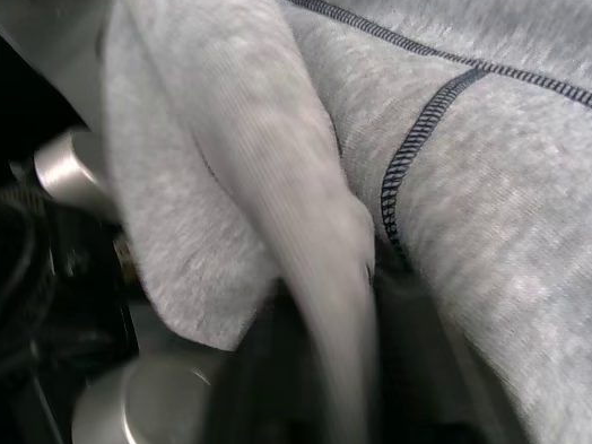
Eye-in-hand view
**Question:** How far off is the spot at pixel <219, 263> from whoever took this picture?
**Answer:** 0.111 m.

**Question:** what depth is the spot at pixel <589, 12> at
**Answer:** 0.091 m.

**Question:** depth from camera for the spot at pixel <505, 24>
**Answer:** 0.101 m.

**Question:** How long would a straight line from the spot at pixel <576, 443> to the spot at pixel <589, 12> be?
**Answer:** 0.083 m.

